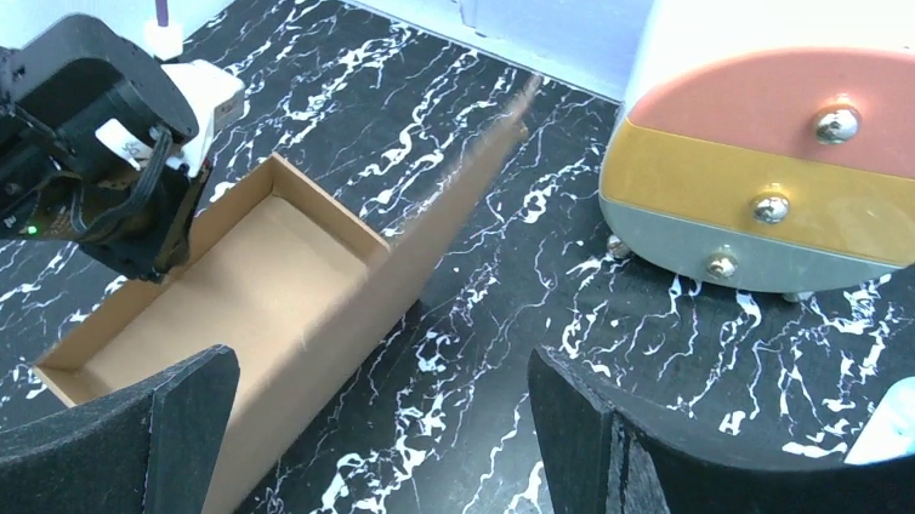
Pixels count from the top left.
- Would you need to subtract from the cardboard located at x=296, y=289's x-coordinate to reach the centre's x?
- No.
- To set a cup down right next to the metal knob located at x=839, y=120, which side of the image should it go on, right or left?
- Right.
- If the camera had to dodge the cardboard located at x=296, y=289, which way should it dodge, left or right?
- Right.
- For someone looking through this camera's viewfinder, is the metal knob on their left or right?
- Right.
